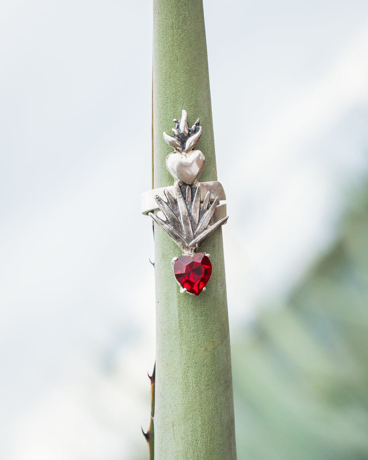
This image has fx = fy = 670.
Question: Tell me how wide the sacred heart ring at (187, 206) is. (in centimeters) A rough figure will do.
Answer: 2 centimeters or so.

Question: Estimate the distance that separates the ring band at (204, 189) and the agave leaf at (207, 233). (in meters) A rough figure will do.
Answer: Approximately 0.01 meters.

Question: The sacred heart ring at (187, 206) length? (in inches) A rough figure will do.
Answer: About 2 inches, I think.

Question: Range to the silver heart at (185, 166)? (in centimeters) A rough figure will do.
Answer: Depth: 17 centimeters.

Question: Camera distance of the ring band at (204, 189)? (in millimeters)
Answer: About 169 millimeters.

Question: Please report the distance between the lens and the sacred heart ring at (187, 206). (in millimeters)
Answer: I'd say 167 millimeters.

